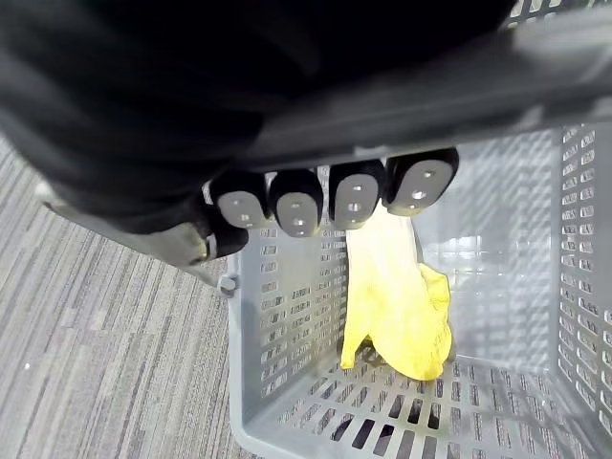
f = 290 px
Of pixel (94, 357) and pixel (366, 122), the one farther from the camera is pixel (94, 357).
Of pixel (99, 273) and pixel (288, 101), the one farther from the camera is pixel (99, 273).
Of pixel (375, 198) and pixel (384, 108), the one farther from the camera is pixel (375, 198).
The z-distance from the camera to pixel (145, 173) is 6.1 centimeters.
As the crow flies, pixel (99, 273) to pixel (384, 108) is 109.5 centimeters.
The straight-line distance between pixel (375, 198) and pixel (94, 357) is 99.6 centimeters.
